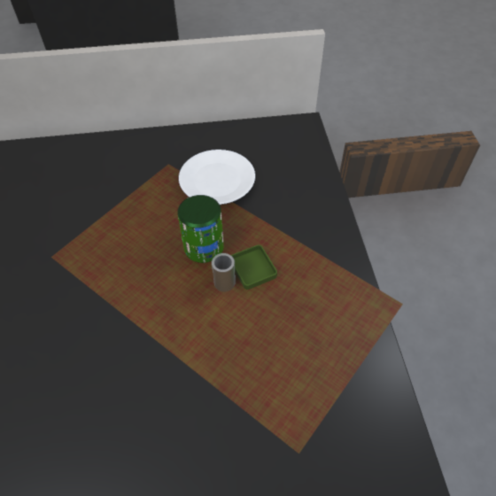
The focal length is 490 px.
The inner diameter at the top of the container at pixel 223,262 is 0.03 metres.
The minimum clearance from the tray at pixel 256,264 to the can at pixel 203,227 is 0.02 metres.
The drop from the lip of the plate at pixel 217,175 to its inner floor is 0.01 metres.
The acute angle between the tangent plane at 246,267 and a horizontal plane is 0 degrees.
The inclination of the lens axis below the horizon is 53 degrees.
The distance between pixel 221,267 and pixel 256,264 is 0.07 metres.
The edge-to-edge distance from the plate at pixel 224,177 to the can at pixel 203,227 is 0.06 metres.
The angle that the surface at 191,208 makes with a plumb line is 90 degrees.
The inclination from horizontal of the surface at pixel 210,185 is 0 degrees.
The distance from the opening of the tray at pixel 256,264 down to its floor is 0.01 metres.
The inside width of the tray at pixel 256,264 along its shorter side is 0.06 metres.
